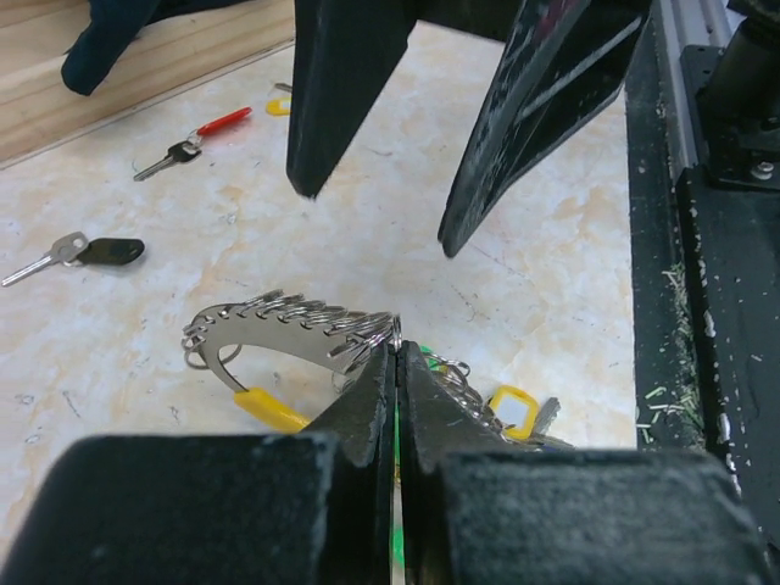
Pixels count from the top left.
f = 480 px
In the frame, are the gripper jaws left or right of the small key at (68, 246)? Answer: right
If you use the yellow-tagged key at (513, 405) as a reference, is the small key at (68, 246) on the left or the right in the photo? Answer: left
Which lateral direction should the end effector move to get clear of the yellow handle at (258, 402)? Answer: right
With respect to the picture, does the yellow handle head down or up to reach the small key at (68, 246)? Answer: up
